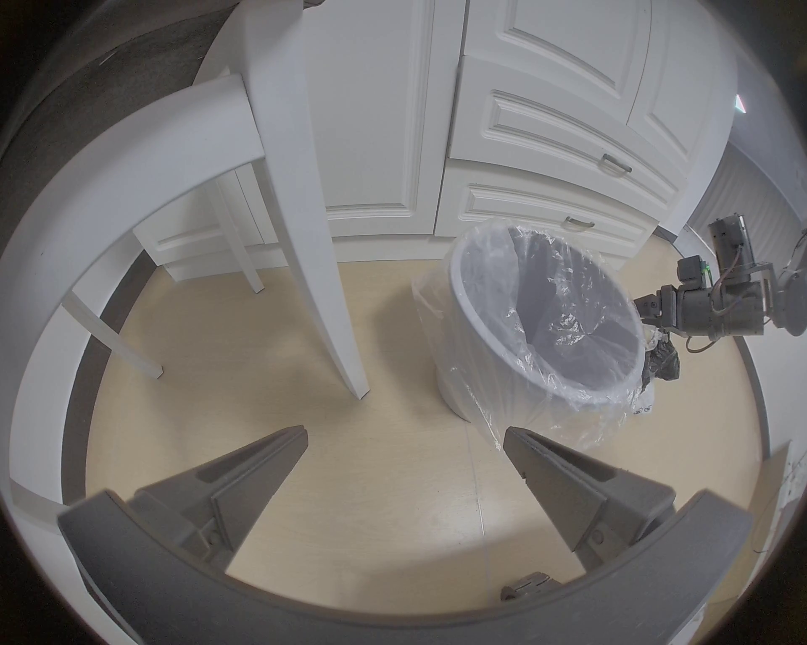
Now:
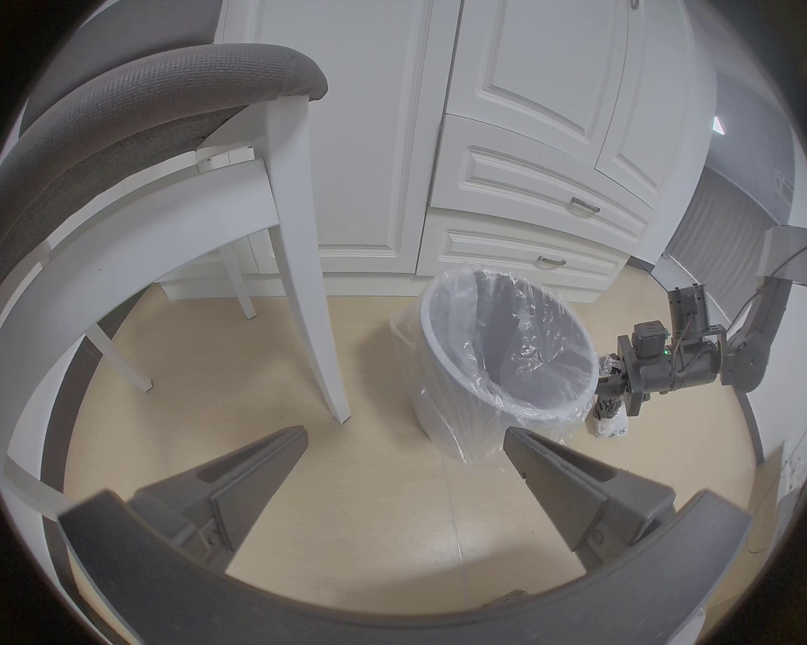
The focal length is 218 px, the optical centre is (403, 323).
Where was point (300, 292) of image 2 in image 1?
[301, 251]
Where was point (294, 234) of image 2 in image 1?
[288, 171]
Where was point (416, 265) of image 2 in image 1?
[434, 225]
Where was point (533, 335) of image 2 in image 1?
[572, 303]
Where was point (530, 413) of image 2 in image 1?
[583, 396]
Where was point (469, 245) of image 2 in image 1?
[493, 202]
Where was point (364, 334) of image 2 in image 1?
[380, 301]
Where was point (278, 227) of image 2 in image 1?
[263, 161]
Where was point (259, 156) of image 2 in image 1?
[235, 71]
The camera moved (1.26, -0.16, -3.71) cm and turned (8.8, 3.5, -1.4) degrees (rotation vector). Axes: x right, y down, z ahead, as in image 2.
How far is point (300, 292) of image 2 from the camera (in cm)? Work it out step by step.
In image 1: (301, 251)
Lens distortion: too large to triangulate
Depth by eye ≈ 15.1 cm
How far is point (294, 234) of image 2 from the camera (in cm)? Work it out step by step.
In image 1: (288, 171)
Lens distortion: too large to triangulate
Depth by eye ≈ 12.2 cm
